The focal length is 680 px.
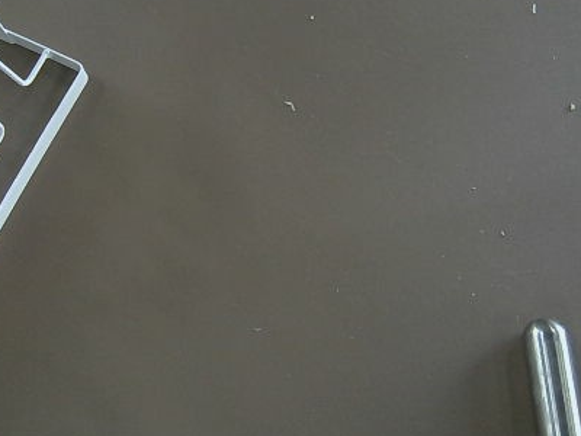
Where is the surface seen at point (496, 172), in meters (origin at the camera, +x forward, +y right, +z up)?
(0.418, 0.125, 0.028)

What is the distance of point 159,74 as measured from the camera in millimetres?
418

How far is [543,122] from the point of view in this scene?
16.84 inches

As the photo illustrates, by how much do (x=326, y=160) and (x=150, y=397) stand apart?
17.1 centimetres

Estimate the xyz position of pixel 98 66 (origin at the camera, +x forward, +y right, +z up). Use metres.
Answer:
(0.417, -0.121, 0.096)

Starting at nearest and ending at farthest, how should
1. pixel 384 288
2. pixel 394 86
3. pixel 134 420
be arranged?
pixel 134 420 < pixel 384 288 < pixel 394 86

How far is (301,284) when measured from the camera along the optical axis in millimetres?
395

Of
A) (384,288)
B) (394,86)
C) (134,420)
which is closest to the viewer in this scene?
(134,420)

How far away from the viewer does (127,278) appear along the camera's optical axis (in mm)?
389

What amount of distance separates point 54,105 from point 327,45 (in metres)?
0.18

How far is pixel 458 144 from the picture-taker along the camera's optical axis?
42.1cm

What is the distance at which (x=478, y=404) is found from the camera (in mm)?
387

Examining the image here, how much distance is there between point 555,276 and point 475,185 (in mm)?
70

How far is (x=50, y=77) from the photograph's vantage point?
41.1 centimetres

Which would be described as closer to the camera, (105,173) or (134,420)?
(134,420)

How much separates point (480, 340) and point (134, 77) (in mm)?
260

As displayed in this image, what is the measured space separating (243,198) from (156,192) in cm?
5.2

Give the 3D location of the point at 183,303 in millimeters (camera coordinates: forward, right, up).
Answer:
(388, -61, -49)

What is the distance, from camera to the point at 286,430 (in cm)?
37.6

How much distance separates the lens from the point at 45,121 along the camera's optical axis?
0.41 meters

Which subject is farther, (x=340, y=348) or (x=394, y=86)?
(x=394, y=86)

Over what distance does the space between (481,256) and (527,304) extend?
0.122 ft

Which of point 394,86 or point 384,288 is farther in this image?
point 394,86
